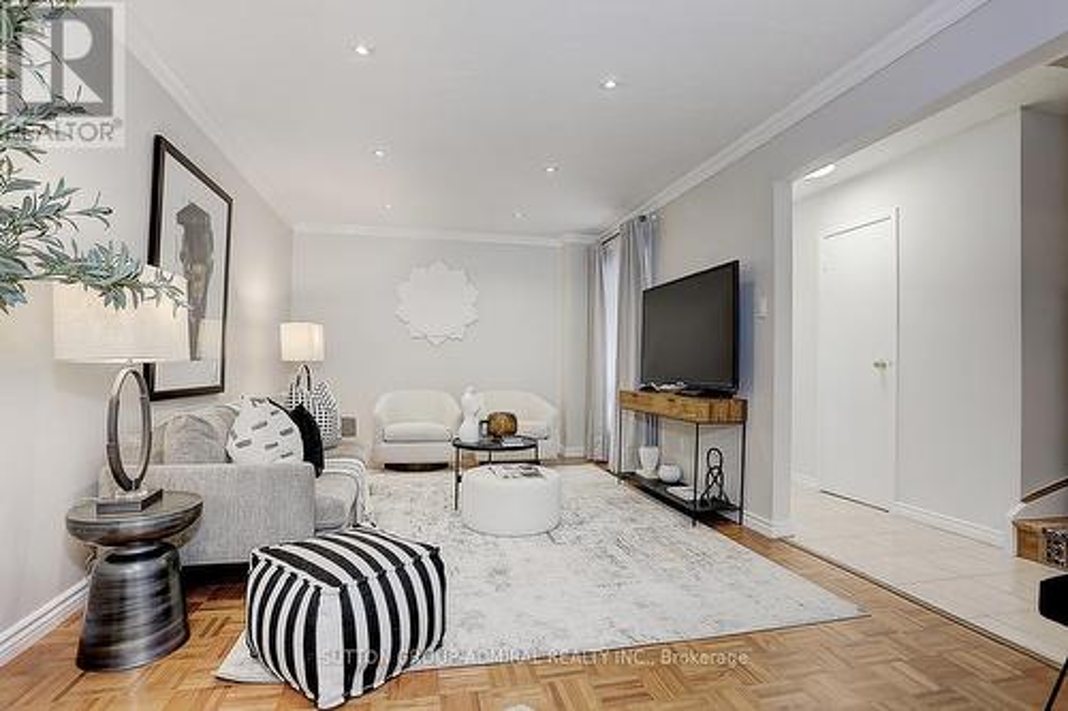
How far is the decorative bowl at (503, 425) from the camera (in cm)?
415.6
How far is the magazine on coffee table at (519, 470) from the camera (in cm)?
366.6
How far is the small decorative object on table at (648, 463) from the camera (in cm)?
455.5
